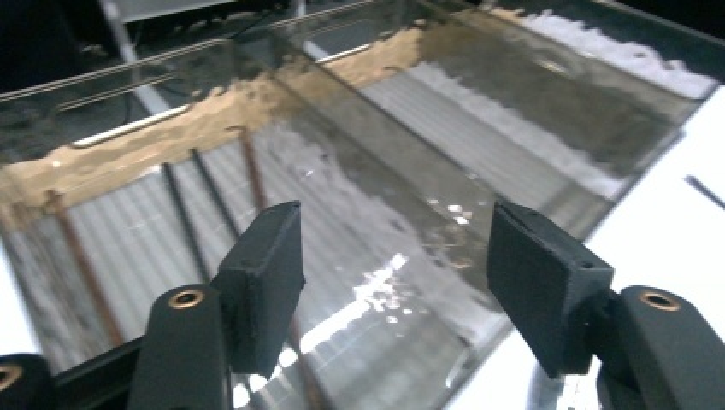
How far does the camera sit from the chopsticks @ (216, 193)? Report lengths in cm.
26.2 cm
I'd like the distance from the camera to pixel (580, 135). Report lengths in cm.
29.4 cm
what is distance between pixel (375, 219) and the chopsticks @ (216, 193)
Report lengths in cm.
11.8 cm
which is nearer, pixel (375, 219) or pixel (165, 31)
pixel (375, 219)
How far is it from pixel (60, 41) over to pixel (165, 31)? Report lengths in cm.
66.3 cm
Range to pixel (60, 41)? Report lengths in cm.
104.5 cm
